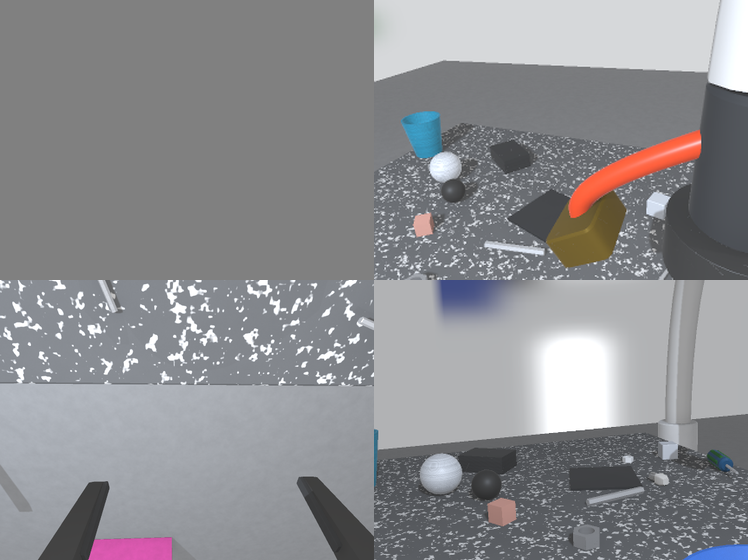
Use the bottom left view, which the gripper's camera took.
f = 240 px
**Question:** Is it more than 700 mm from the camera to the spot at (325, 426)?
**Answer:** Yes

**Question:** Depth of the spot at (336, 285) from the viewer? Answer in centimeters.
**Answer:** Approximately 15.3 cm

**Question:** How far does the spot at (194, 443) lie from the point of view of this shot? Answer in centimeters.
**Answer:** Approximately 132.3 cm

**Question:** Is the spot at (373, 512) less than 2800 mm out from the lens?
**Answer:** Yes

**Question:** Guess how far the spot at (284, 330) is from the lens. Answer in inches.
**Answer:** Approximately 6.6 in

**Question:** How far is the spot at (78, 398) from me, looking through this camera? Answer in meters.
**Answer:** Approximately 1.142 m

